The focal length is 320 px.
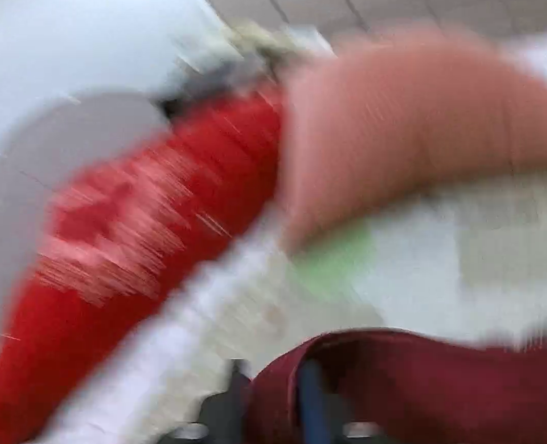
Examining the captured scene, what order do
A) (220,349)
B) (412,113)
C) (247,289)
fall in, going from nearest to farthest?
(412,113) < (220,349) < (247,289)

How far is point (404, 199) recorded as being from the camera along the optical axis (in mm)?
310

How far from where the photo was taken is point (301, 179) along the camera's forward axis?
32.4 cm

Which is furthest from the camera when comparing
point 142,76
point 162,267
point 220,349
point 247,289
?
point 142,76

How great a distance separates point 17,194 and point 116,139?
1.688 ft

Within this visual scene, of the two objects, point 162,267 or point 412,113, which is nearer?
point 412,113

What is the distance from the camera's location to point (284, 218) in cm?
33.8

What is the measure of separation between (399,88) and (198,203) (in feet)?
1.01

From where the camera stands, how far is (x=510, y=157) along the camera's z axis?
0.25 meters

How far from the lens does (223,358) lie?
291mm

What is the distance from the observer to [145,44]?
1.52 metres

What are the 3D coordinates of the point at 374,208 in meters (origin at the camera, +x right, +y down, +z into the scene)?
(0.103, -0.016, 0.316)

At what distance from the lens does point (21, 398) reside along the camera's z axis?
0.970 ft

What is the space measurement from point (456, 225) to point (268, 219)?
0.29m

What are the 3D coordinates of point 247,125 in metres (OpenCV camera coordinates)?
(-0.042, -0.165, 0.521)

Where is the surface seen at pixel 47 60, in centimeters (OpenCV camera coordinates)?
(-109.9, -90.7, 115.8)

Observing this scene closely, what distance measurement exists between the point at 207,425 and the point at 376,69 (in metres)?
0.34

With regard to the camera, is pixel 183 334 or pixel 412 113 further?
pixel 183 334

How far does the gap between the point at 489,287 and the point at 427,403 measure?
0.356 feet

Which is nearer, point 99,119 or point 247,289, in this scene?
point 247,289

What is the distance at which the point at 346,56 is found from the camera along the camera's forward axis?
0.35 m

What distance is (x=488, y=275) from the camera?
0.659 ft

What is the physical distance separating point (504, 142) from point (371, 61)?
16.3 centimetres
